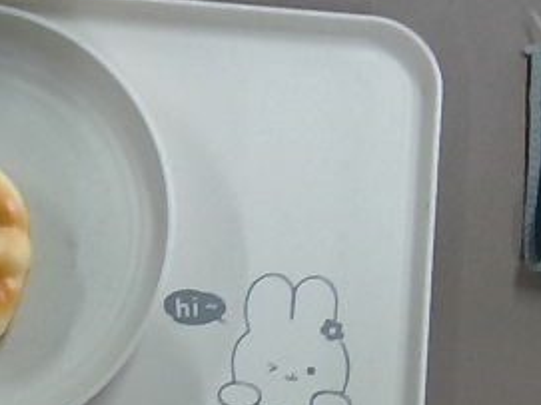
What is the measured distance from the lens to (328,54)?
17.80 inches

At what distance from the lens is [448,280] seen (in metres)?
0.439

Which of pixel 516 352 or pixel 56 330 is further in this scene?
pixel 516 352

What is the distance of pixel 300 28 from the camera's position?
17.77 inches

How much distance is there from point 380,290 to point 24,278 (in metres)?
0.163

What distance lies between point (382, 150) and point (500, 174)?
5.6 cm

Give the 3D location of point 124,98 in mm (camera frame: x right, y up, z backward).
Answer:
(-65, 46, -411)

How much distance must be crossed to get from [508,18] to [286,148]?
125mm

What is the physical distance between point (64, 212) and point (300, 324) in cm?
12.0

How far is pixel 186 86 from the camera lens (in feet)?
1.449

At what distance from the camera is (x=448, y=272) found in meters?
0.440

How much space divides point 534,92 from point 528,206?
55 millimetres

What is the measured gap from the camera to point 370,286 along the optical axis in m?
0.433

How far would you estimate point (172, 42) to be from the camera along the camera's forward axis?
44.5 centimetres

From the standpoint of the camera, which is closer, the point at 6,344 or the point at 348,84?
the point at 6,344

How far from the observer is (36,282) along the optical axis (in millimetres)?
411

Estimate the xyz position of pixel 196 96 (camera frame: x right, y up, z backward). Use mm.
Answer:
(-35, 50, -441)

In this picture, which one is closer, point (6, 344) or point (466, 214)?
point (6, 344)

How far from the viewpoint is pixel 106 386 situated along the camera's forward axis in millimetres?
410

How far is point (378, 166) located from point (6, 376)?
0.648 ft

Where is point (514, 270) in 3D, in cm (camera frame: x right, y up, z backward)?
(11.2, -3.2, -44.3)
